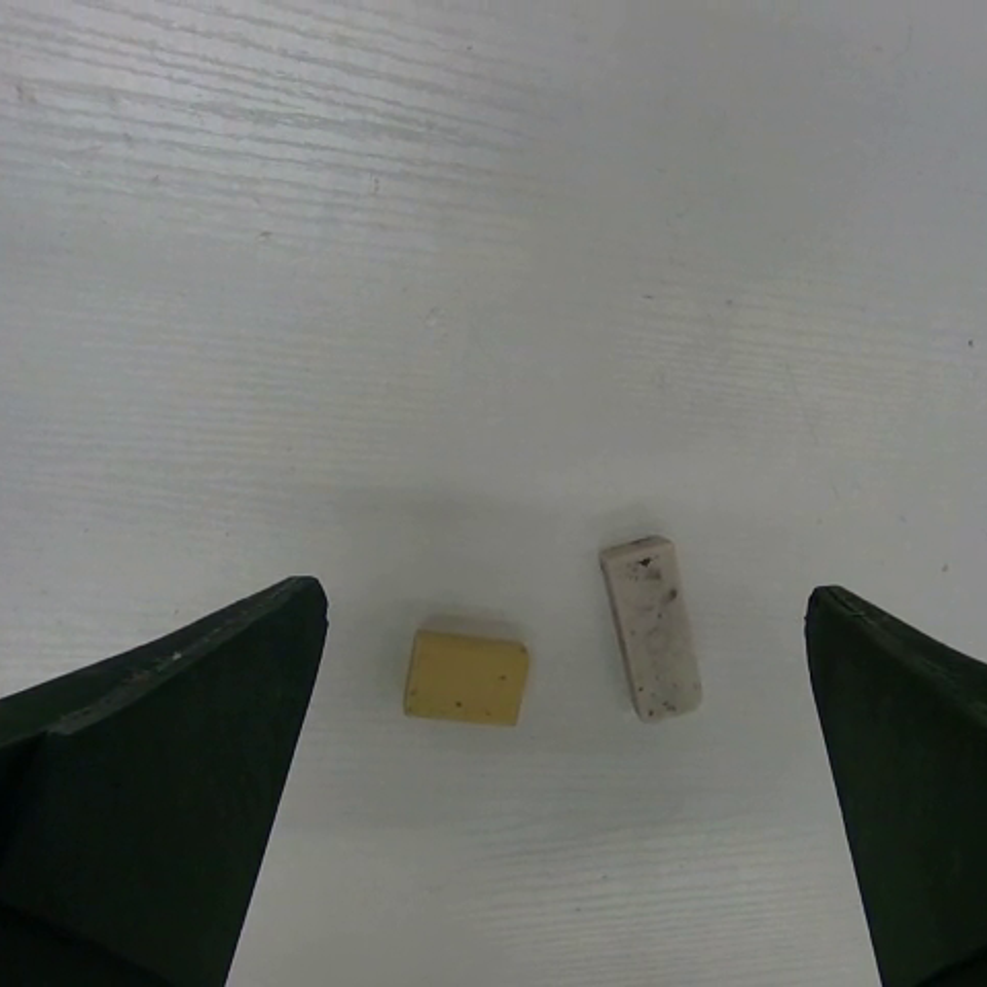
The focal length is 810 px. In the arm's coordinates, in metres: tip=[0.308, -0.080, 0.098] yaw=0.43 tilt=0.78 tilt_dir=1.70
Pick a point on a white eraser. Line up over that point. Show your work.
White eraser: pixel (650, 630)
Where the gripper would land: (490, 523)
Error right in the picture ≈ 0.045 m
Error up in the picture ≈ -0.032 m
Picture right, in the arm's axes = (cos(yaw), sin(yaw)) = (cos(0.43), sin(0.43)) = (0.909, 0.417)
Picture up, in the arm's axes = (-sin(yaw), cos(yaw)) = (-0.417, 0.909)
Move = error right × picture right + error up × picture up = 0.045 × (0.909, 0.417) + (-0.032) × (-0.417, 0.909) = (0.054, -0.010) m
New position = tip + move = (0.308, -0.080) + (0.054, -0.010) = (0.362, -0.090) m
Distance to move = √(0.054² + (-0.010)²) = 0.055 m
Lined up already (within 0.02 m)? 0.055 ≥ 0.02, so no
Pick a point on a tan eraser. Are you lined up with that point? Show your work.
Tan eraser: pixel (467, 679)
Where the gripper would land: (490, 523)
Error right in the picture ≈ -0.008 m
Error up in the picture ≈ -0.041 m
Picture right, in the arm's axes = (cos(yaw), sin(yaw)) = (cos(0.43), sin(0.43)) = (0.909, 0.417)
Picture up, in the arm's axes = (-sin(yaw), cos(yaw)) = (-0.417, 0.909)
Move = error right × picture right + error up × picture up = -0.008 × (0.909, 0.417) + (-0.041) × (-0.417, 0.909) = (0.010, -0.041) m
New position = tip + move = (0.308, -0.080) + (0.010, -0.041) = (0.318, -0.121) m
Distance to move = √(0.010² + (-0.041)²) = 0.042 m
Lined up (within 0.02 m)? 0.042 ≥ 0.02, so no
